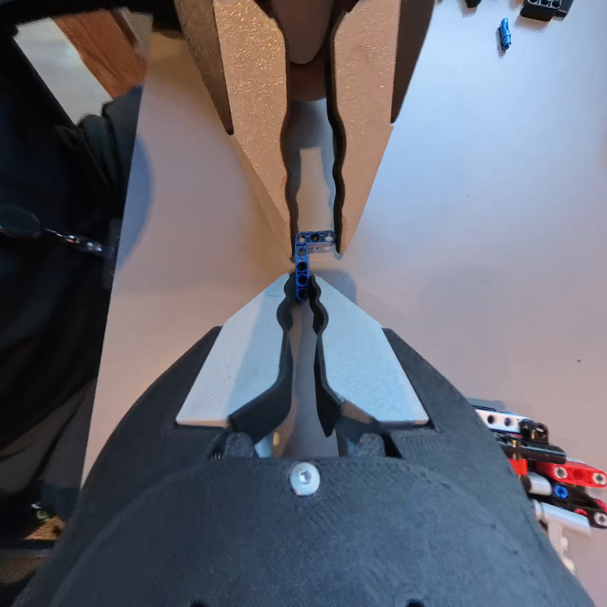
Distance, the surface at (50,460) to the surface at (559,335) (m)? 0.429
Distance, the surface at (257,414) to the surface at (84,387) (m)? 0.296
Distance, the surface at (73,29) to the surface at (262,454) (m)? 1.099
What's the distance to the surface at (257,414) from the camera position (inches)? 2.6
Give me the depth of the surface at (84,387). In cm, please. 26.3
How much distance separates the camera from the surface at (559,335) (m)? 0.152
